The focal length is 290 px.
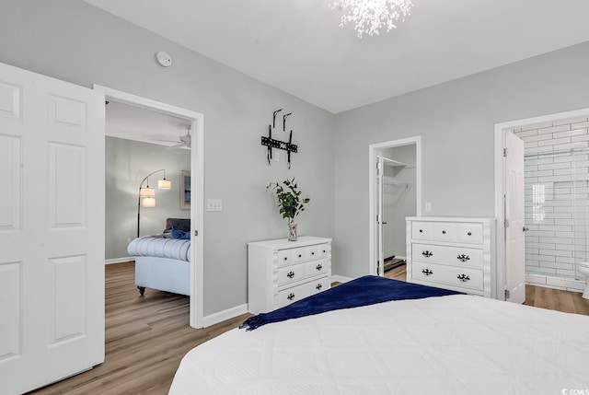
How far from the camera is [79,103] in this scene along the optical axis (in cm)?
202

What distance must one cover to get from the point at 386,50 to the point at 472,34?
2.31ft

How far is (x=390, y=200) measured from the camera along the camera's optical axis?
5.67 m

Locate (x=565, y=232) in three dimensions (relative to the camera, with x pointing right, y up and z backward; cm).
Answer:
(381, -49, -412)

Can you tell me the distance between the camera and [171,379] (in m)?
1.97

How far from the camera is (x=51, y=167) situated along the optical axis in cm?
189

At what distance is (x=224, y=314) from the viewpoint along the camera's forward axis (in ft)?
9.78

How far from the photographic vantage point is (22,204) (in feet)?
5.85

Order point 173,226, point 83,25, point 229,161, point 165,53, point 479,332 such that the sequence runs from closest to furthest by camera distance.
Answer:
point 479,332, point 83,25, point 165,53, point 229,161, point 173,226

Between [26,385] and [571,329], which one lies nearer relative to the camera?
[571,329]

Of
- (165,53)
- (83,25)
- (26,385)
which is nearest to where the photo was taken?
(26,385)

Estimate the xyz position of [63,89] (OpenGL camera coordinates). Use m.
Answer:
(-1.52, 0.71, -1.94)

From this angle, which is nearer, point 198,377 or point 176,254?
point 198,377

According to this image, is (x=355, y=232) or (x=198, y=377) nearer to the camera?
(x=198, y=377)

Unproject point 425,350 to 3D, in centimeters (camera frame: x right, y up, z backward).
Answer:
(48, -56, -107)

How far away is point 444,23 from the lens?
7.79 feet

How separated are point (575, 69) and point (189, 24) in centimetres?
349

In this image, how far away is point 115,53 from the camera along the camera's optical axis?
7.51 ft

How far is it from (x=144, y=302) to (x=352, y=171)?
10.7 feet

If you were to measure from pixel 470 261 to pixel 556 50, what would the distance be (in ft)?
7.11

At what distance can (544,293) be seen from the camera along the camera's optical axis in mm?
3850

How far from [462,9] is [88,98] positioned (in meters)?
2.81

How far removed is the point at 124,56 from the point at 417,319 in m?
2.74
